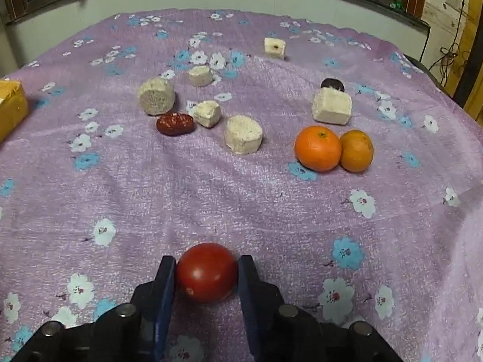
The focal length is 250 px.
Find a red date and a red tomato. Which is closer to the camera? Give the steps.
Red date: at (174, 124), depth ~ 19.3 cm
Red tomato: at (206, 272), depth ~ 10.8 cm
Depths: 10.8 < 19.3
Closer: red tomato
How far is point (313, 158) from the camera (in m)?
0.163
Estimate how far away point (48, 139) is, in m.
0.213
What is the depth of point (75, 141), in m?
0.207
